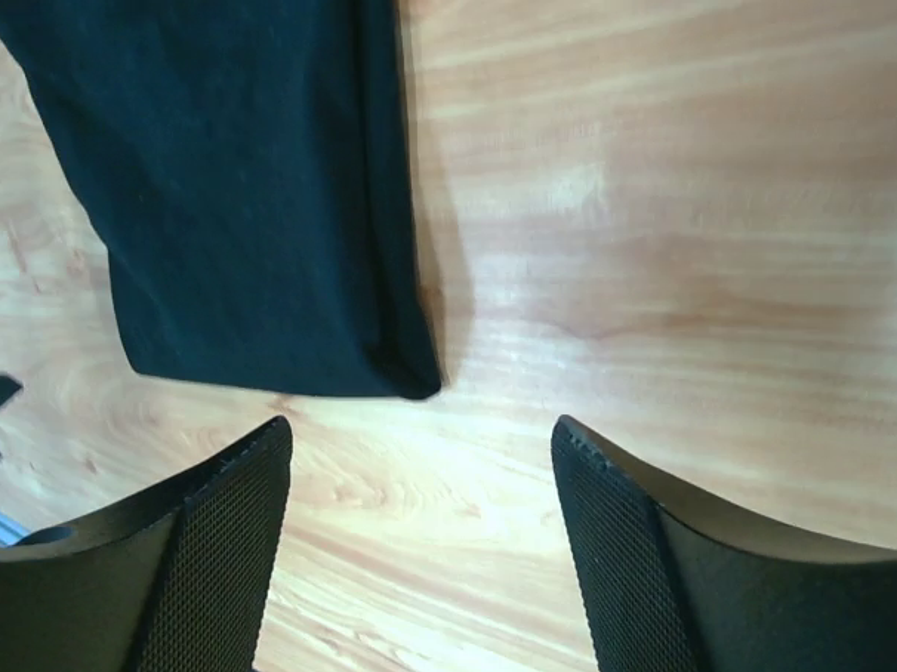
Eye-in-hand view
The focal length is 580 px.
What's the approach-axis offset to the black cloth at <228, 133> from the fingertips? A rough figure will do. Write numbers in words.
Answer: thirteen centimetres
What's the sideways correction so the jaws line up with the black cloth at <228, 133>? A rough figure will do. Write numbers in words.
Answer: left by eight centimetres
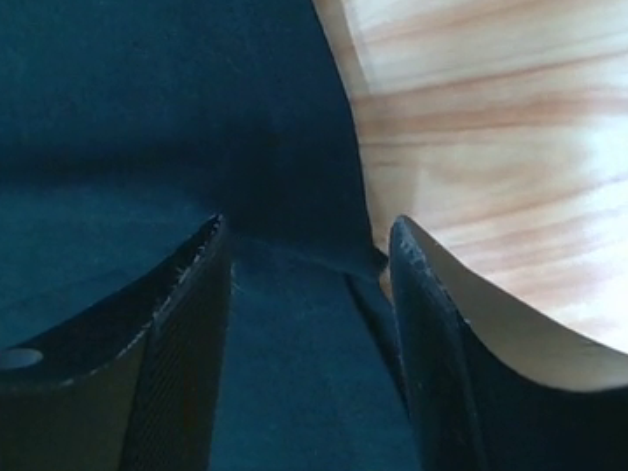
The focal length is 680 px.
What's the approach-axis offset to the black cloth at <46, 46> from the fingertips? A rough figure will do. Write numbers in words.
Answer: six centimetres
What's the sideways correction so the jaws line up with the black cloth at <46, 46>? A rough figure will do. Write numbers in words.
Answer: left by seven centimetres
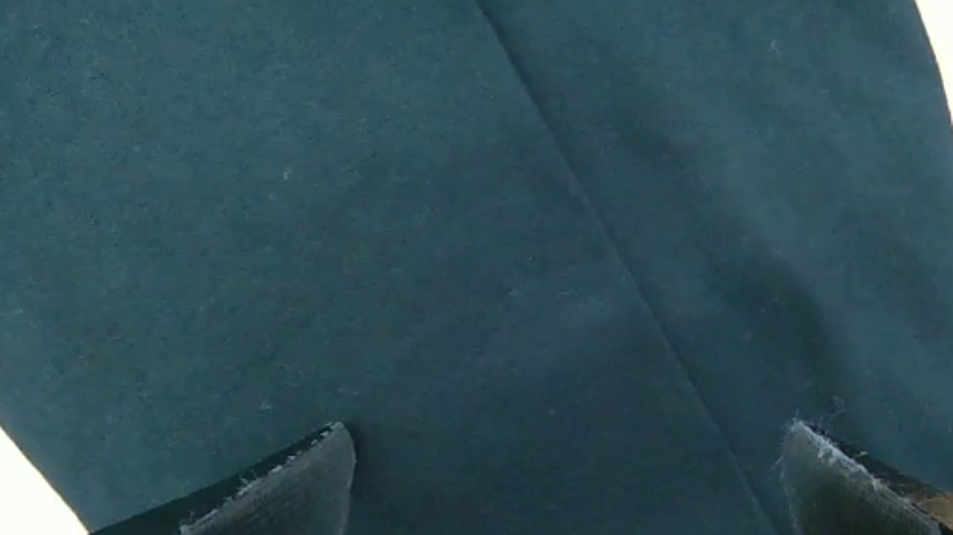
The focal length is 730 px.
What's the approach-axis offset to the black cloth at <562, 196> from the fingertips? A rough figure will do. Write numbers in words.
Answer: four centimetres
